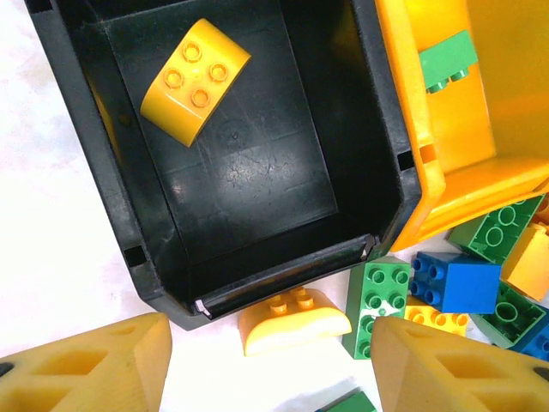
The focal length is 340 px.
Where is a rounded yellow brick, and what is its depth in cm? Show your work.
Position in the image: (292, 319)
Edges: (239, 330), (337, 307)
Size in the image = sqrt((337 - 239)**2 + (330 - 307)**2) = 101 px
Real size ~ 5.9 cm
Depth = focal length * real size / size in the image = 340 * 5.9 / 101 = 19.9 cm
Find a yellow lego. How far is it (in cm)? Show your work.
Position in the image: (196, 81)
Edges: (161, 128), (225, 34)
Size in the image = sqrt((225 - 161)**2 + (128 - 34)**2) = 114 px
Real size ~ 6.0 cm
Depth = focal length * real size / size in the image = 340 * 6.0 / 114 = 17.9 cm
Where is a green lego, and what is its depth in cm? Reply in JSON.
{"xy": [449, 58], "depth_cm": 18.5}
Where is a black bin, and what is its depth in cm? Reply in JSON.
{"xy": [390, 129], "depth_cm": 13.6}
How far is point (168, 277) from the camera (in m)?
0.14
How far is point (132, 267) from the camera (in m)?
0.12
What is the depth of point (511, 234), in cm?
22.1
